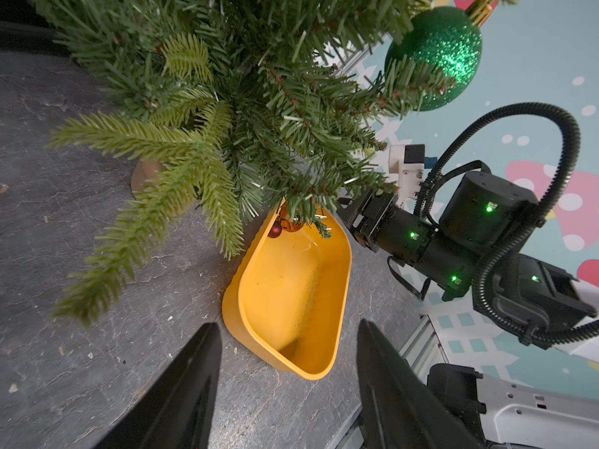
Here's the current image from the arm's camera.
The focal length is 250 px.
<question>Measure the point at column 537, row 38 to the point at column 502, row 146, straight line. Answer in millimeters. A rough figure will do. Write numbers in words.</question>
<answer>two hundred two millimetres</answer>
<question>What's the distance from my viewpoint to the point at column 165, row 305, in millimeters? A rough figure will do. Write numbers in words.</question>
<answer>two hundred sixty-eight millimetres</answer>
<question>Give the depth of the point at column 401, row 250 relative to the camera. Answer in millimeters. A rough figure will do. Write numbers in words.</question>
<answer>three hundred eight millimetres</answer>
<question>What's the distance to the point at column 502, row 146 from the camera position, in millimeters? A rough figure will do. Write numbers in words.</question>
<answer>five hundred eighty-nine millimetres</answer>
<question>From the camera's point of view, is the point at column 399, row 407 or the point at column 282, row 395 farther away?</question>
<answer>the point at column 282, row 395</answer>
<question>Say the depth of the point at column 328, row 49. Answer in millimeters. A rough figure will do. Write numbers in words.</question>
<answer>one hundred fifty-one millimetres</answer>
